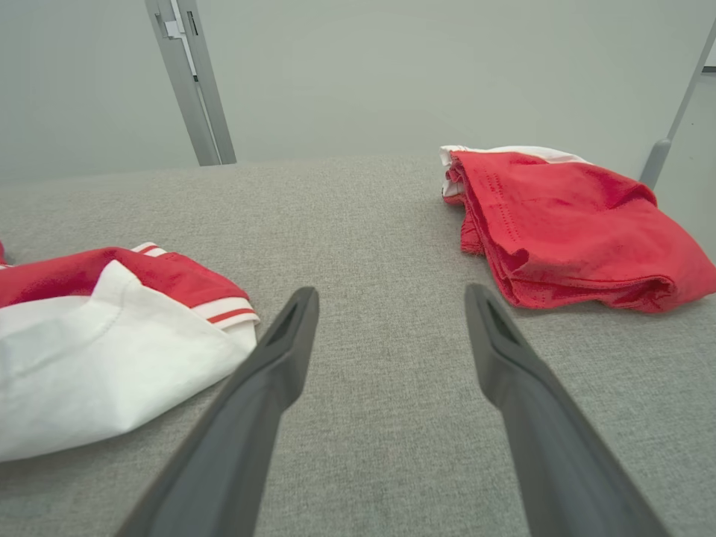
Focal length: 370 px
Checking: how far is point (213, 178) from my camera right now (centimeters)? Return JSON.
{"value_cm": 39.7}

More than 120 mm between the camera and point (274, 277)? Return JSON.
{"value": true}

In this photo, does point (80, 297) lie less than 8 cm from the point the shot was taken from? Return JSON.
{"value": false}

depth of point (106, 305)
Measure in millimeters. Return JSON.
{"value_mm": 186}

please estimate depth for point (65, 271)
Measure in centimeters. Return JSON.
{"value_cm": 19.4}

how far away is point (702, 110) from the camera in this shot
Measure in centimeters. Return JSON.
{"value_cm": 176.3}

